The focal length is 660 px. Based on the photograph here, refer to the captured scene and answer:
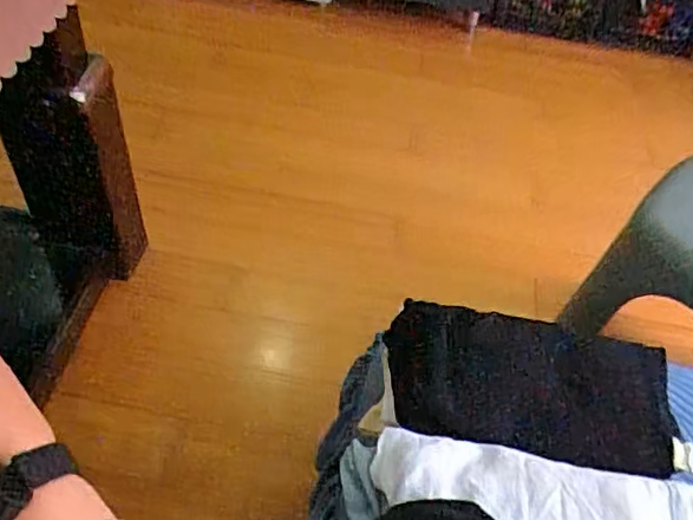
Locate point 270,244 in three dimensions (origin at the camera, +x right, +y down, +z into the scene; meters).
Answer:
(-0.214, -0.045, 1.866)

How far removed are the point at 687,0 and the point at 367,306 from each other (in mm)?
1332

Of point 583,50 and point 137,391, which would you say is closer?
point 137,391

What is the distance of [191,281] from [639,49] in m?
1.539

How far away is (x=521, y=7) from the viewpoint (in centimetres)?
212.9

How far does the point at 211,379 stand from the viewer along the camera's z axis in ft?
4.538

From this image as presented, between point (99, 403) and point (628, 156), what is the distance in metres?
1.628

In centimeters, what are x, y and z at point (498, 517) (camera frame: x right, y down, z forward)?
(12.0, 20.2, 51.7)

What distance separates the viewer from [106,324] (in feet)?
4.516

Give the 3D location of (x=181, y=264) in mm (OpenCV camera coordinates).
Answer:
(-381, 10, 1518)

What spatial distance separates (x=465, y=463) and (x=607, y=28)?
194.6 centimetres

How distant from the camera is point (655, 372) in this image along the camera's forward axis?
65.8cm

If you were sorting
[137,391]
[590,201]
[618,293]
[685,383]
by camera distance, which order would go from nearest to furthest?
1. [685,383]
2. [618,293]
3. [137,391]
4. [590,201]

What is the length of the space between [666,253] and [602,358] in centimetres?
39.2

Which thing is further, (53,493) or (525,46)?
(525,46)

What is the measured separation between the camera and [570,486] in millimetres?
542

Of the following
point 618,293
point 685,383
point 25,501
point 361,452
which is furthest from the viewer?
point 618,293

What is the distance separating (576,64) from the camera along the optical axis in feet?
6.748

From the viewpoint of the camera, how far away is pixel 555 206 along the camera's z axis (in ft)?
6.854

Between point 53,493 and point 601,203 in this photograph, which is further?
point 601,203

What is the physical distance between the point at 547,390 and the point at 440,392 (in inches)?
4.47

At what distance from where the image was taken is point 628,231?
103.5 centimetres

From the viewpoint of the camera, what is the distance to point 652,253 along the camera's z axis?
100.6 cm
